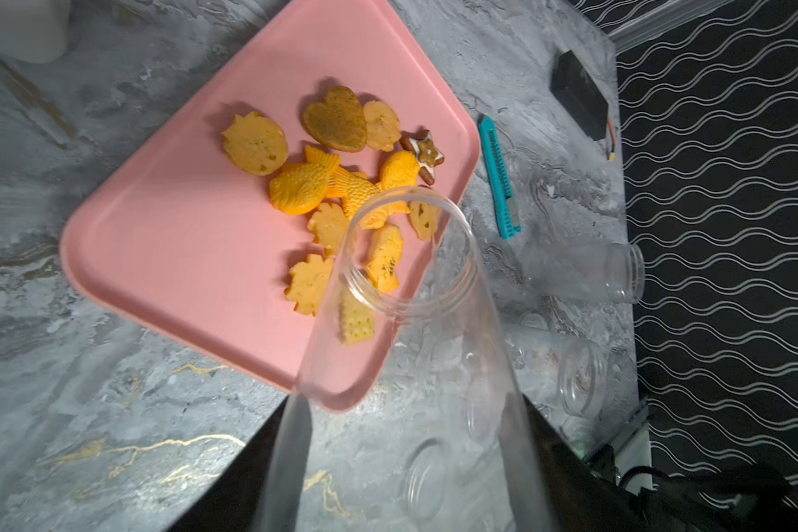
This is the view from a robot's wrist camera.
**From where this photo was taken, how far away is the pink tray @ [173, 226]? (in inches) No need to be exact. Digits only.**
8

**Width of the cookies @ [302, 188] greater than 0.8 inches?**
Yes

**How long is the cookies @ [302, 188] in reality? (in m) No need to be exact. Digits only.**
0.06

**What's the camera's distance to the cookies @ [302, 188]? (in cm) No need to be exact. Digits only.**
23

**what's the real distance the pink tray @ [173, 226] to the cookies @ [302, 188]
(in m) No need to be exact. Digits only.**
0.08

